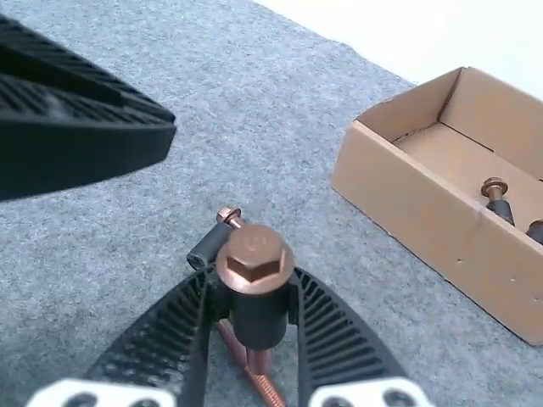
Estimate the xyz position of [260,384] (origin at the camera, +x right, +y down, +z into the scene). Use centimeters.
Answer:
(-1.1, 9.8, 20.8)

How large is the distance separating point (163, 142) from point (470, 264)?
0.761 ft

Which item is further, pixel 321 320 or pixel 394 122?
pixel 394 122

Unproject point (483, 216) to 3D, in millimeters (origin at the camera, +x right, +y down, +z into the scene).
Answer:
(125, 8, 236)

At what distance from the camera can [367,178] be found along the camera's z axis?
295mm

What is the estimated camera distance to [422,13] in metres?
0.441

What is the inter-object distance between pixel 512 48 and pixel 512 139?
0.100 m

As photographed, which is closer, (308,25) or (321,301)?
(321,301)

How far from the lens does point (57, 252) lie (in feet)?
0.824

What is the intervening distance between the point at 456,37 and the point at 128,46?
0.372m

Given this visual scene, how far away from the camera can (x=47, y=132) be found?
7.2 cm

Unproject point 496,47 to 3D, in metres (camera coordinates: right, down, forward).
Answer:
(0.230, -0.165, 0.406)

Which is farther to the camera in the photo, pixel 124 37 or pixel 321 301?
pixel 124 37

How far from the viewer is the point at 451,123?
1.359 feet

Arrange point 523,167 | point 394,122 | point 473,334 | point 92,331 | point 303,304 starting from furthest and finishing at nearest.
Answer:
point 523,167
point 394,122
point 473,334
point 92,331
point 303,304

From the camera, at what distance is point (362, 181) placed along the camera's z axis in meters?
0.301

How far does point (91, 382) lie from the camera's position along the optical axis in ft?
0.241

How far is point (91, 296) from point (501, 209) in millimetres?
314

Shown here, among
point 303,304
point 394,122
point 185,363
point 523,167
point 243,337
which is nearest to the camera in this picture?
point 185,363

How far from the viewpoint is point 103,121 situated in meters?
0.085

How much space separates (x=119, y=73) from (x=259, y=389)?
0.345 m

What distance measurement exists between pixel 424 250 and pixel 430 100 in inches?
6.71

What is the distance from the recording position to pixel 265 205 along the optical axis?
0.305 m
